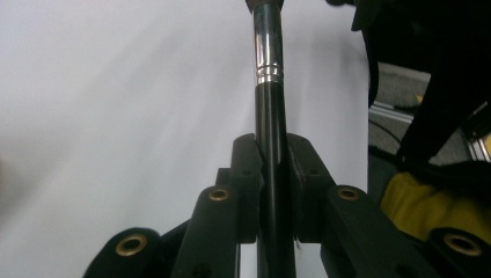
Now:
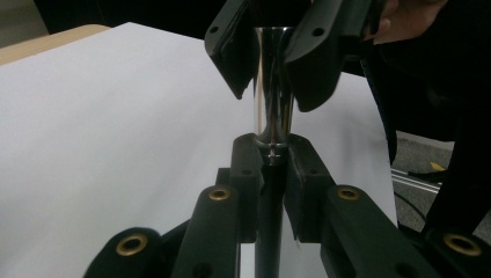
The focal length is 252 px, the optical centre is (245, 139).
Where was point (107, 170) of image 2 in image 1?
[112, 105]
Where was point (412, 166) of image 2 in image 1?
[399, 100]
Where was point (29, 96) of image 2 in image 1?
[17, 35]
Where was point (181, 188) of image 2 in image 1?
[181, 118]
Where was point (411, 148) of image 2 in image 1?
[400, 83]
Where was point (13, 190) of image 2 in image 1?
[32, 125]
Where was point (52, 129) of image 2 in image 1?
[51, 68]
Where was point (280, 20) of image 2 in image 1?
moved
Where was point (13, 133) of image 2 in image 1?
[14, 73]
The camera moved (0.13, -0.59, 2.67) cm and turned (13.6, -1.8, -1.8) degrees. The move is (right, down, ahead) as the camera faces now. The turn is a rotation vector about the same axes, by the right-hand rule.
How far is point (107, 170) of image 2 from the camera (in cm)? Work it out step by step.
In image 1: (112, 105)
Lens distortion: small
With the camera's turn undone = (112, 105) rotated by (-13.6, 1.8, 1.8) degrees = (123, 161)
Disparity in x = 123 - 107 = 16 px
Pixels from centre = 123 - 245 = -122 px
Depth = (focal length * move right - pixels from centre * move ahead) / disparity = (252 * 0.13 - (-122) * 2.67) / 16 = (32.76 - (-325.74)) / 16 = 358.5 / 16 = 22.4 cm
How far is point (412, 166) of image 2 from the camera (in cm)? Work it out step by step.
In image 1: (399, 100)
Lens distortion: small
With the camera's turn undone = (399, 100) rotated by (-13.6, 1.8, 1.8) degrees = (409, 165)
Disparity in x = 409 - 412 = -3 px, too small to triangulate
Depth by eye ~ 129.4 cm
